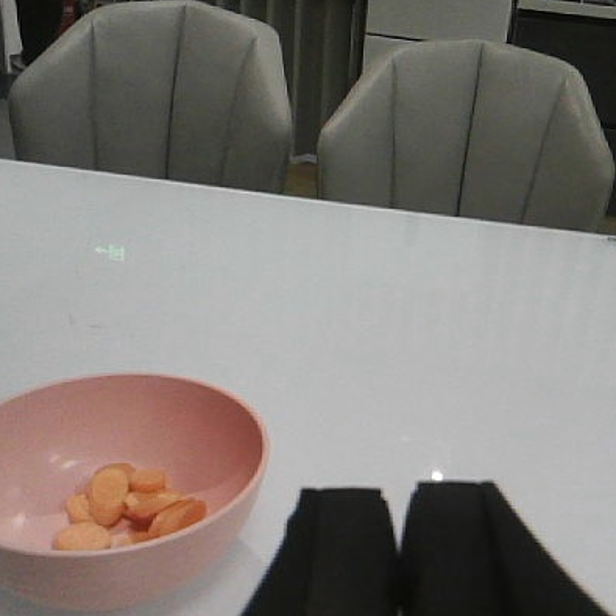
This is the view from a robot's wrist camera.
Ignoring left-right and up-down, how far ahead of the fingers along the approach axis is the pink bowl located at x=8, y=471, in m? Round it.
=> Around 0.20 metres forward.
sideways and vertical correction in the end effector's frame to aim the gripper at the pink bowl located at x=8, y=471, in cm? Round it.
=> Move the gripper 17 centimetres left and 11 centimetres down.
